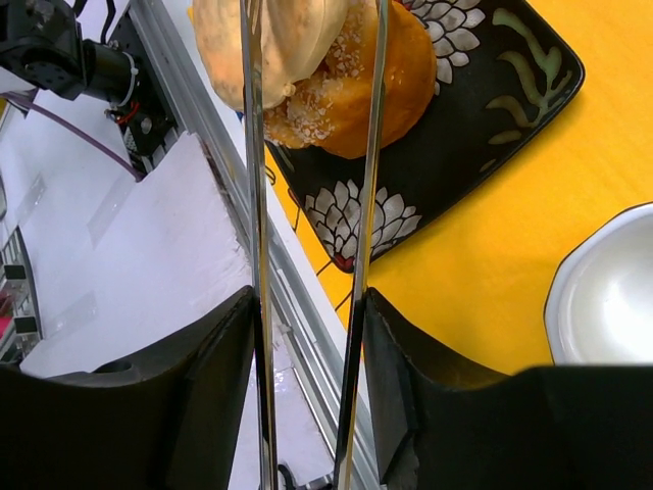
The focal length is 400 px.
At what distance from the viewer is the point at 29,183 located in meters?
0.737

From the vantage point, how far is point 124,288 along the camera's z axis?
0.520m

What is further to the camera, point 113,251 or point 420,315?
point 113,251

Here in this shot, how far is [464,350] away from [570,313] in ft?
0.444

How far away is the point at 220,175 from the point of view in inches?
16.33

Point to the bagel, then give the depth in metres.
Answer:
[295, 35], 0.187 metres

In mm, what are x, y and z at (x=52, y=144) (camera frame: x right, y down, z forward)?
(-471, -183, 678)

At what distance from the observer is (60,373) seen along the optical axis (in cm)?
62.8

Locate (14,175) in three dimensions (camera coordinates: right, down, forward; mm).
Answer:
(-616, -150, 780)

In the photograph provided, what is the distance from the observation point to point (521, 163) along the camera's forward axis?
0.782ft

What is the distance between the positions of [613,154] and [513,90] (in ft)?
0.213

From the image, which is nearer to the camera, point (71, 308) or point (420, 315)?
point (420, 315)

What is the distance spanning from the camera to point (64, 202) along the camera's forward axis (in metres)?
0.642

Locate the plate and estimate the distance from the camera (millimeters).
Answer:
(490, 71), 244 millimeters

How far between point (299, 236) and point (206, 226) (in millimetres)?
128

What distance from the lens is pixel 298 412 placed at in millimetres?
342

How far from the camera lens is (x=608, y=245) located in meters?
0.127

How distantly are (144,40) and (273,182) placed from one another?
31.3 cm

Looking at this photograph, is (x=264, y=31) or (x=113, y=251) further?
(x=113, y=251)
